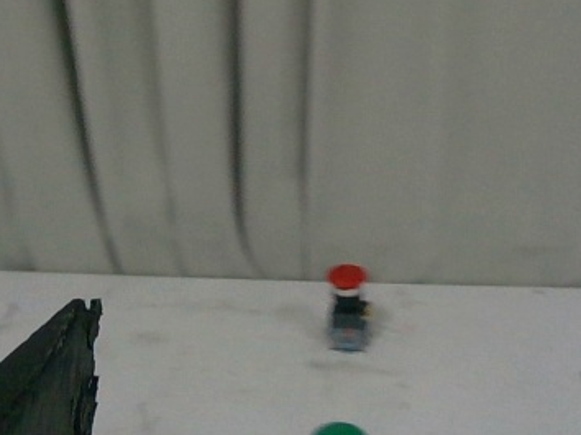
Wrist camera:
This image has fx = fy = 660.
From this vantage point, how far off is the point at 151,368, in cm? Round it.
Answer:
62 cm
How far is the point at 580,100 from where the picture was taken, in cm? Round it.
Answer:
59 cm
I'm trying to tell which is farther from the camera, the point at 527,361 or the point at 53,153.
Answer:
The point at 53,153
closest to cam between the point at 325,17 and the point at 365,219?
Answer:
The point at 325,17
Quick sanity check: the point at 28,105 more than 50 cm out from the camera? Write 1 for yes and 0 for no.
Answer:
1
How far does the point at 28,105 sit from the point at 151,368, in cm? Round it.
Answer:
30 cm
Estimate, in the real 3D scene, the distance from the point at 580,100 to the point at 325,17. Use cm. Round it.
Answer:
25 cm
